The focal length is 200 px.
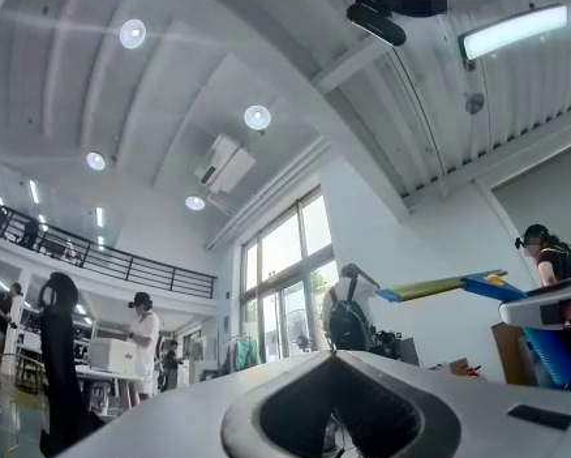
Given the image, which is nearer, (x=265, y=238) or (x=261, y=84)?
(x=261, y=84)

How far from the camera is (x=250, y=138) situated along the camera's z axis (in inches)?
207.28

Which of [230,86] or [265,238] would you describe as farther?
[265,238]

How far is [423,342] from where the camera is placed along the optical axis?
5.666 ft

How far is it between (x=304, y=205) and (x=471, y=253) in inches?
154.34

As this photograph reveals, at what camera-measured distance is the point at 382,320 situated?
2223 mm

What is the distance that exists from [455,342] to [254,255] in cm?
541.1

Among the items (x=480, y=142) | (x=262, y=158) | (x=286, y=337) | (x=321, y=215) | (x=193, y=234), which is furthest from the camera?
(x=193, y=234)

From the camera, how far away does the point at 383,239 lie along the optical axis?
8.797 ft

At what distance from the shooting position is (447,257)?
6.208 ft

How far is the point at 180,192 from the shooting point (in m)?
6.570

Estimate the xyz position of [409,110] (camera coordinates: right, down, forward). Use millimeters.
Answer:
(1141, -1217, 1571)

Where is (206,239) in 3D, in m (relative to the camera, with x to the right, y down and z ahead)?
(-2.816, 0.331, 7.092)

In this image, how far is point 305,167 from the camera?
4.800 metres

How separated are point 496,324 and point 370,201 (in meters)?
2.545

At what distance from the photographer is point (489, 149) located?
67.75 inches

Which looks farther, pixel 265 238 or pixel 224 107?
pixel 265 238

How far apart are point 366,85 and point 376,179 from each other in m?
0.937

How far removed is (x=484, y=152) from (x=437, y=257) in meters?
1.645

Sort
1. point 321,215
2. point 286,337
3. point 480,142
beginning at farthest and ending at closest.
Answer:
1. point 321,215
2. point 286,337
3. point 480,142

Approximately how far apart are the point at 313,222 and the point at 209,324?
4766 millimetres

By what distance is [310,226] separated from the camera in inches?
181.00

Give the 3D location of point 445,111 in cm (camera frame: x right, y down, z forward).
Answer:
(155.6, -130.2, 150.6)
